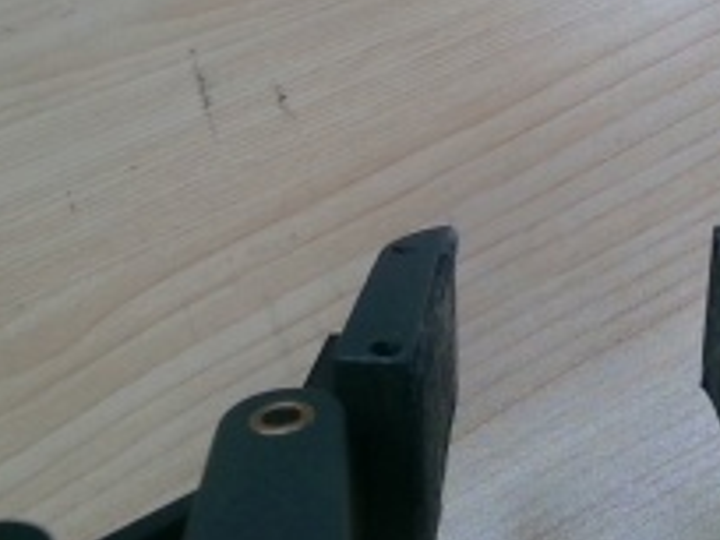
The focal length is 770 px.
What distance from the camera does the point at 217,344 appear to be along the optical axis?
18.7 cm

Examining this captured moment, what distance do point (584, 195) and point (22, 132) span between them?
170mm

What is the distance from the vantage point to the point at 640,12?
0.669ft

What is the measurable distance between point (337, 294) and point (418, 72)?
0.238ft

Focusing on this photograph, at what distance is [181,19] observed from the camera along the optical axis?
259mm

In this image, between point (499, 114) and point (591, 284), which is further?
point (499, 114)

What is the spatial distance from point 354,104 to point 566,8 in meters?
0.067

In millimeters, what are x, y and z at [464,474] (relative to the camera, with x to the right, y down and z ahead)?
(21, 41, 152)

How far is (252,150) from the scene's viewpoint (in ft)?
0.715

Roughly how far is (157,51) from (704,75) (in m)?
0.166

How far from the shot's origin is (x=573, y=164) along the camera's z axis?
0.603 feet

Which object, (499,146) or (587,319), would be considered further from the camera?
(499,146)

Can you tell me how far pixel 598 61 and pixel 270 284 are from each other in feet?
0.342

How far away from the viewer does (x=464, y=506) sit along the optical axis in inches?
5.86

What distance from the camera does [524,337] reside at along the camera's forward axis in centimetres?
16.3

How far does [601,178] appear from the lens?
17.9cm

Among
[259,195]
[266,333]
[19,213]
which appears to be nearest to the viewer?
[266,333]

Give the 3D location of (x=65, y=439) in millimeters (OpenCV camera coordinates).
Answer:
(-64, 37, 186)

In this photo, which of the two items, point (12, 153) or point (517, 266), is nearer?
point (517, 266)

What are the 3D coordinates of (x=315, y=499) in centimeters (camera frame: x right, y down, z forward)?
(-0.3, 1.8, 6.2)

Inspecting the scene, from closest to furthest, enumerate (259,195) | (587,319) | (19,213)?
1. (587,319)
2. (259,195)
3. (19,213)

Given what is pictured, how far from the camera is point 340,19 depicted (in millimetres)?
238

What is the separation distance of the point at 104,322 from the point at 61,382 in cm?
1.6
